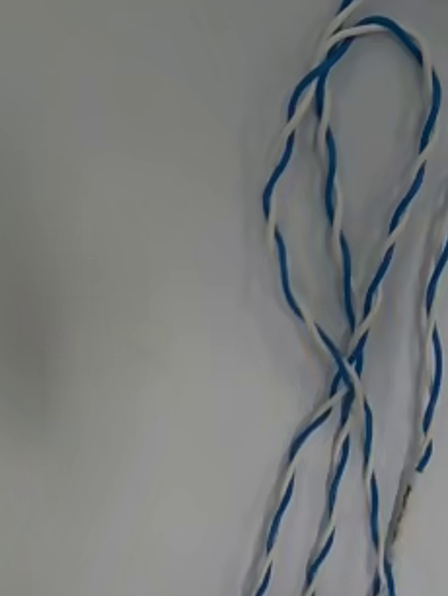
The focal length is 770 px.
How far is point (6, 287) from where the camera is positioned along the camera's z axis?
0.411ft

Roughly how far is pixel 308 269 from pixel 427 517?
0.054 metres

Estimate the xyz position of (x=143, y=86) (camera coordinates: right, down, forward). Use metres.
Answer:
(-0.012, -0.031, 0.116)

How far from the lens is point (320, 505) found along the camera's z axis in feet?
0.459

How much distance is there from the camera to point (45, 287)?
12.5 cm

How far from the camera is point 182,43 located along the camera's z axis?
11.4 cm

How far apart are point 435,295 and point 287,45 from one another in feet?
0.154

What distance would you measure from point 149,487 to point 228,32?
0.257ft

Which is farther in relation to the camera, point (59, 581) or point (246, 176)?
point (59, 581)

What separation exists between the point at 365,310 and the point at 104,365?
4.5cm

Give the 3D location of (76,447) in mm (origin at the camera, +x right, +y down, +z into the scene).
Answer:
(-26, 26, 135)

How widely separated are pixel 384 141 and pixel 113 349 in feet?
0.181

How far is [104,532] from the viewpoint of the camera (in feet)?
0.461

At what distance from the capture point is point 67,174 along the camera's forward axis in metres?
0.120

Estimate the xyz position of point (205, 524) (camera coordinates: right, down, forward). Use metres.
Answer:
(-0.003, 0.042, 0.141)

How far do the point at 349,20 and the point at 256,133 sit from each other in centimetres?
2.1

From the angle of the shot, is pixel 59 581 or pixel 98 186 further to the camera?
pixel 59 581

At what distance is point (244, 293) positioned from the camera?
0.416 ft

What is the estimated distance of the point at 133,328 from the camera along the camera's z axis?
0.420ft

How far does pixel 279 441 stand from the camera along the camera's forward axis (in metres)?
0.136
